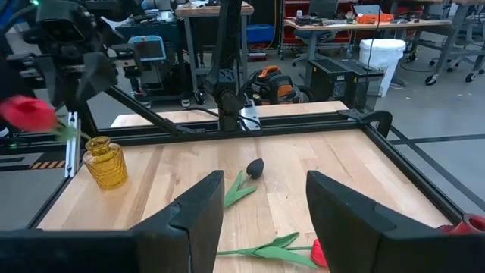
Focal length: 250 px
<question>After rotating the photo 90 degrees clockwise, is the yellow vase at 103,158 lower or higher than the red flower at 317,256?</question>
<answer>Higher.</answer>
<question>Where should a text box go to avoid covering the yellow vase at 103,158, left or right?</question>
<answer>Right.</answer>
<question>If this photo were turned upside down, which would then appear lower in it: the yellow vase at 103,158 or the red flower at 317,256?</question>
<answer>The yellow vase.</answer>
